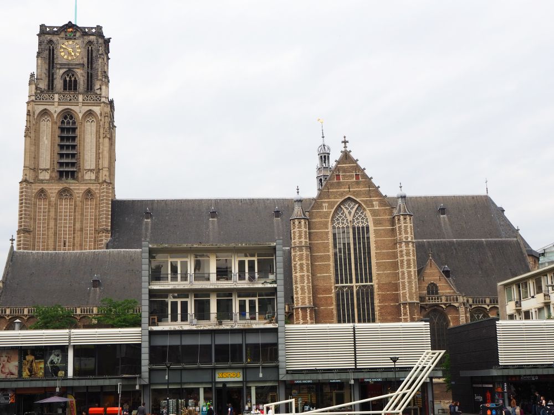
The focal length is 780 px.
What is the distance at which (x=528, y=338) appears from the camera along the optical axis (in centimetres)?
4406

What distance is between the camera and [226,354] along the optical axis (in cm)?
4306

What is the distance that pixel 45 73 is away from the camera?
72.1 m

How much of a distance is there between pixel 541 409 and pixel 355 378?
10397 millimetres

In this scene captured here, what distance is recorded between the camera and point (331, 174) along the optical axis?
58.8 m

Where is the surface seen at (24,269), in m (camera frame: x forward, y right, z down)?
(62.19, -20.14, 4.97)

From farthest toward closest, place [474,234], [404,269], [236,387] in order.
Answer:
[474,234]
[404,269]
[236,387]

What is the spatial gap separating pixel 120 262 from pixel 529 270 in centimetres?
3398

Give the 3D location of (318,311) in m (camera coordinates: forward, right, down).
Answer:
(56.34, 3.02, 7.55)

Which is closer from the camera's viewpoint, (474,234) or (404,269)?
(404,269)

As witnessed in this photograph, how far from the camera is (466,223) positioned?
7031 centimetres

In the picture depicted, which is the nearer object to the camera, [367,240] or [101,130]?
[367,240]

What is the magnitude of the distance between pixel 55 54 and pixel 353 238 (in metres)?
34.4

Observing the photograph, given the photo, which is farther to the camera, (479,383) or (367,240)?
(367,240)

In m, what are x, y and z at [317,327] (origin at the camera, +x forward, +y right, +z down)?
(44.59, 2.33, 6.90)

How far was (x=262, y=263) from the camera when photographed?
150 ft

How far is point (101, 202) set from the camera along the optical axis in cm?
6850

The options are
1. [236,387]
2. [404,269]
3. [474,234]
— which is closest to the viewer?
[236,387]

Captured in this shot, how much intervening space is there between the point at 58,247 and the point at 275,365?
30.6m

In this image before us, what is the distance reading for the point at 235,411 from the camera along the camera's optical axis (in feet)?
139

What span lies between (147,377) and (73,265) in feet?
78.1

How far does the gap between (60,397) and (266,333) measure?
38.1ft

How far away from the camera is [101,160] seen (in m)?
70.2
